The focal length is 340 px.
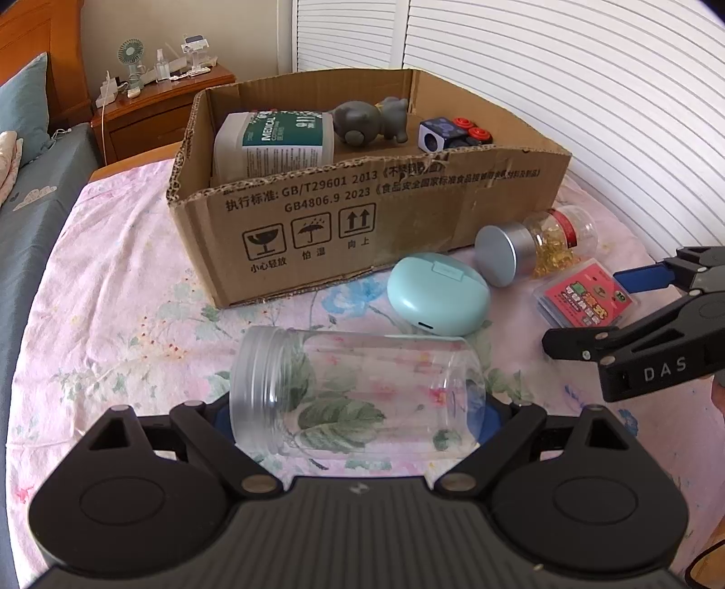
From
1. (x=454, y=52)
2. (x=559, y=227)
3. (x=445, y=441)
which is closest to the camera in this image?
(x=445, y=441)

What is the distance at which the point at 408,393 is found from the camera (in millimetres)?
121

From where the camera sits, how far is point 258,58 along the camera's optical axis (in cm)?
110.2

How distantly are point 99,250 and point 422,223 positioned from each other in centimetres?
25.3

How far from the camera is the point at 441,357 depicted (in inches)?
4.96

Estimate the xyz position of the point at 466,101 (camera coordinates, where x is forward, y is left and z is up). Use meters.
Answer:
(0.274, -0.104, 0.196)

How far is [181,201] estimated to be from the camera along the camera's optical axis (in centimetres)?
12.5

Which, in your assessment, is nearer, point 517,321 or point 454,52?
point 517,321

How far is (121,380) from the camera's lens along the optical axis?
5.96 inches

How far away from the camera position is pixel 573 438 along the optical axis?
0.234 feet

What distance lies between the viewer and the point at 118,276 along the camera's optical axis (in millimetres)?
199

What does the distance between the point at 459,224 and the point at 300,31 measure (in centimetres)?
133.6

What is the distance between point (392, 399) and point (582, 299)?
0.528ft

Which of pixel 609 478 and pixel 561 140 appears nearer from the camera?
pixel 609 478

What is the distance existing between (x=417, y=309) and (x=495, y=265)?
0.209 feet

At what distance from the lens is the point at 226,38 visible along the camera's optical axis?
958 mm

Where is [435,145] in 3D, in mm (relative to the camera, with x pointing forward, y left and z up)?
(263, -65, 135)

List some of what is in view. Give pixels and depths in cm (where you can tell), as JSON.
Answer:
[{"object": "wooden nightstand", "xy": [159, 104], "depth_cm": 73.8}, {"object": "mint-green oval case", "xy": [437, 295], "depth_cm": 17.5}, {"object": "dark cube toy", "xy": [449, 134], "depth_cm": 25.1}, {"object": "cardboard box", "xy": [363, 213], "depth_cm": 16.8}, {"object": "white tub", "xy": [272, 141], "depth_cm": 20.0}, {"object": "clear empty jar", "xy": [358, 390]}]
